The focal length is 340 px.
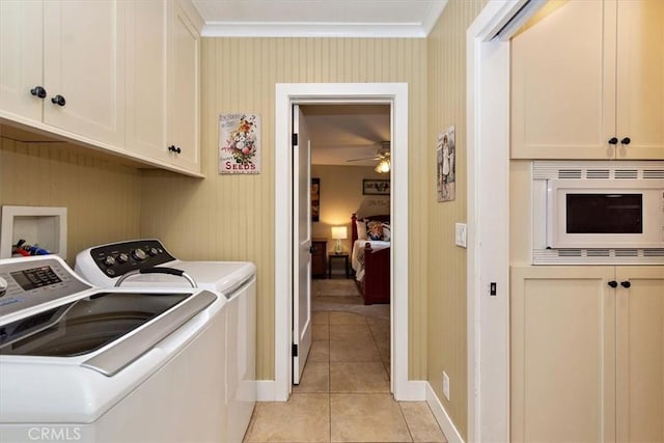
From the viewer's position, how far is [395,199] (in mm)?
2188

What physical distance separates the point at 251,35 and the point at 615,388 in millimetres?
2712

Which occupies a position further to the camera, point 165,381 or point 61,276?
point 61,276

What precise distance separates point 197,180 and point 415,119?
1.47 m

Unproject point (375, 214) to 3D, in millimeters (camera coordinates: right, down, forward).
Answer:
(888, -150, 6953)

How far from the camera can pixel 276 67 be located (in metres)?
2.18

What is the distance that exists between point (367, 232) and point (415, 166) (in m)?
4.14

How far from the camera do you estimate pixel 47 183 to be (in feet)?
4.58

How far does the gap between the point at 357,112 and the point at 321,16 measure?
1262 millimetres

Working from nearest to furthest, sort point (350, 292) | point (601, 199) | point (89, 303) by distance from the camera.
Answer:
point (89, 303) → point (601, 199) → point (350, 292)

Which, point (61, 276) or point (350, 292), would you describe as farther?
point (350, 292)

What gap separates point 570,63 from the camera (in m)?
1.47

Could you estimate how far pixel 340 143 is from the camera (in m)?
5.30

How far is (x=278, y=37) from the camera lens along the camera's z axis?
2.18 metres

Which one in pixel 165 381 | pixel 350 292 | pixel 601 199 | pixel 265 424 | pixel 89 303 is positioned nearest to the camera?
pixel 165 381

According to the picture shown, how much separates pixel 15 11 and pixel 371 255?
392 centimetres

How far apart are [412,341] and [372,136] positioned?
3.31m

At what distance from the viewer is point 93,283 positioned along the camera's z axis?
4.60 feet

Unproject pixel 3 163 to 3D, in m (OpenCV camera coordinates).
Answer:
(-1.17, -0.21, 1.21)

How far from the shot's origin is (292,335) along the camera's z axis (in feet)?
7.61

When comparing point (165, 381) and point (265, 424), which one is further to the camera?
point (265, 424)

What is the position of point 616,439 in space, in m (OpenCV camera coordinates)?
(1.26, 0.96, 1.49)

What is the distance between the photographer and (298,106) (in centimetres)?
232
